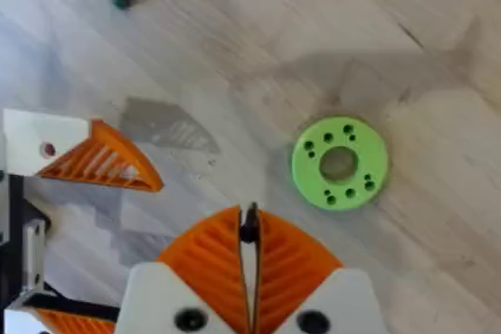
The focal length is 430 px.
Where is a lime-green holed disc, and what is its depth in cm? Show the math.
Pixel: (338, 151)
Edge pixels: (292, 163), (388, 163)
Span in pixels = 388 − 292 = 96 px
Physical span ≈ 8.8 cm
Distance = focal length × physical span ÷ span in pixels = 430 × 8.8 ÷ 96 = 39.4 cm
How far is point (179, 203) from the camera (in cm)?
45.5
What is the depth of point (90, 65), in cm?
42.2
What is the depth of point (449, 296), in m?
0.45
